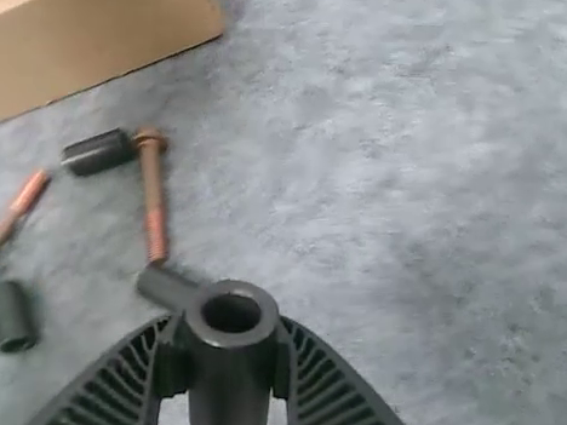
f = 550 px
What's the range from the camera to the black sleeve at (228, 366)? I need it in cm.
11.2cm

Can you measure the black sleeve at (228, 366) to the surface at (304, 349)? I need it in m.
0.017m

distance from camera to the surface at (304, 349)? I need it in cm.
11.8cm

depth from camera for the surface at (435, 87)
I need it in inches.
10.9in

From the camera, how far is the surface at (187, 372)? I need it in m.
0.120m

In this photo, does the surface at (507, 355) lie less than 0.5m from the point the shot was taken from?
yep

